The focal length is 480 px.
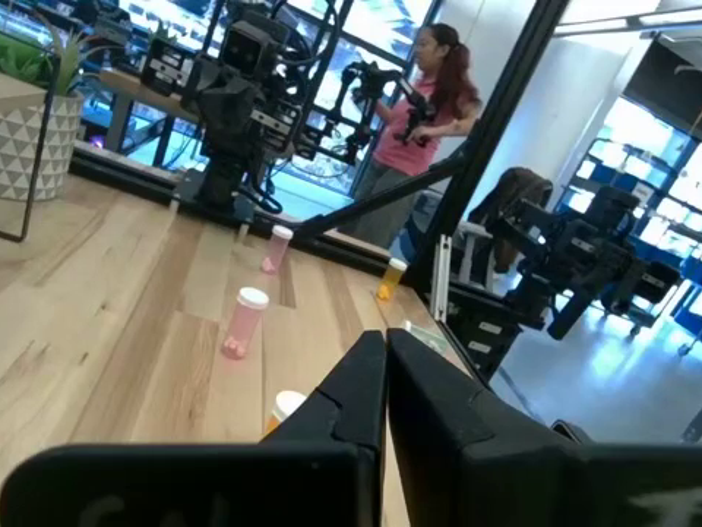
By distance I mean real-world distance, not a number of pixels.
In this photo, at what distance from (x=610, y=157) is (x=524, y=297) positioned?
394.3cm

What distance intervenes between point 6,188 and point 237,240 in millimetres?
286

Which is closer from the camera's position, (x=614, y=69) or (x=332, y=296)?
(x=332, y=296)

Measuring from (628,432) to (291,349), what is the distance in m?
2.826

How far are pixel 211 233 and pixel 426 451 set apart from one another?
0.648 meters

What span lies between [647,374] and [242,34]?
13.761 ft

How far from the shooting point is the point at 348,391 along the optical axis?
7.3cm

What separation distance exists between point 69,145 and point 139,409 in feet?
1.253

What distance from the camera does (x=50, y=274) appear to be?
1.383ft

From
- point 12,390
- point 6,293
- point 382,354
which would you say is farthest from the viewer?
point 6,293

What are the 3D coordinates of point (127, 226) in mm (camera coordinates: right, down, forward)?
(-279, -46, 583)

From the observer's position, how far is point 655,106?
422.3cm

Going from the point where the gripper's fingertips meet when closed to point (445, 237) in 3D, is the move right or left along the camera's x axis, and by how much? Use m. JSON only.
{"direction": "right", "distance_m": 0.151}

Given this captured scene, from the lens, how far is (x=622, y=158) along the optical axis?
13.813 ft

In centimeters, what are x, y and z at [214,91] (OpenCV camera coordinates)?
(-14.2, -17.9, 48.9)

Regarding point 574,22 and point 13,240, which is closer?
point 13,240

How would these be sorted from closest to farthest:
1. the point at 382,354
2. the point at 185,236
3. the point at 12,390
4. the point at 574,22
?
the point at 382,354, the point at 12,390, the point at 185,236, the point at 574,22

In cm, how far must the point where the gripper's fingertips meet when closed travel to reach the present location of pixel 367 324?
51.4

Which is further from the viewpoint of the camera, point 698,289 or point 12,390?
point 698,289

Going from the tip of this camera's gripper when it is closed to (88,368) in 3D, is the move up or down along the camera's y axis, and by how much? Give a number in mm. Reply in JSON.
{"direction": "down", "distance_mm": 56}

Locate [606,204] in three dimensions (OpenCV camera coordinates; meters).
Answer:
(0.432, -0.100, 0.811)

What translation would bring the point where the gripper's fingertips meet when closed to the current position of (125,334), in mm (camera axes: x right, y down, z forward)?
(-196, 39, 279)

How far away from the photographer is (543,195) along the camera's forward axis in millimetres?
2453

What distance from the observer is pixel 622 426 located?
104.93 inches

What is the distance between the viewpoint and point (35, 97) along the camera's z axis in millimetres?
386

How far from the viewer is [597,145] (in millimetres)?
4170

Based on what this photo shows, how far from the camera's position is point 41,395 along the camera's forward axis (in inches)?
11.70
